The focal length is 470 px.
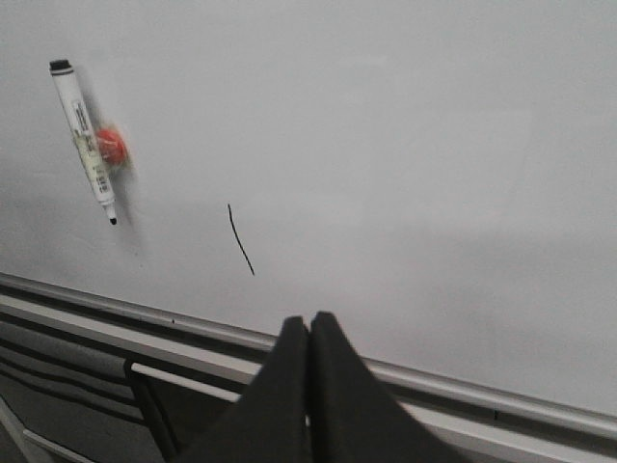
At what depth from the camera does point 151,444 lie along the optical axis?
0.661 m

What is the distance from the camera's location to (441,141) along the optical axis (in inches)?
10.60

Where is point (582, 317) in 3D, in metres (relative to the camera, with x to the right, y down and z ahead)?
(0.162, 0.058, 0.285)

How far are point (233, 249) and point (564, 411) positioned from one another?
0.868ft

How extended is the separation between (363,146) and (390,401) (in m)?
0.229

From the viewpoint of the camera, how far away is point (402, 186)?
293mm

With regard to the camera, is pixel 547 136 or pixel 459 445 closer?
pixel 547 136

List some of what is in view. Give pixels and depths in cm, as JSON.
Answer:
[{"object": "orange clip", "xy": [110, 145], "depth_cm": 36.8}]

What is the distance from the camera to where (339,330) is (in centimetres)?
10.2

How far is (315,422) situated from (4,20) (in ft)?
1.382

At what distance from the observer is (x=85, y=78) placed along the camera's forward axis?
0.361 meters

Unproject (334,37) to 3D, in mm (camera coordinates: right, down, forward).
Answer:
(12, -103, 266)

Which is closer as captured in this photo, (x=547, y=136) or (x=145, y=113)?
(x=547, y=136)

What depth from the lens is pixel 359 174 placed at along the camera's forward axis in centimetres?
30.2

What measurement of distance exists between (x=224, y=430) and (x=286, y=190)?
0.883ft

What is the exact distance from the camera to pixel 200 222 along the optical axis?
38.5 cm

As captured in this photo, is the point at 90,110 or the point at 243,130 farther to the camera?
the point at 90,110

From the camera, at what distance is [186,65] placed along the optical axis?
1.039 ft
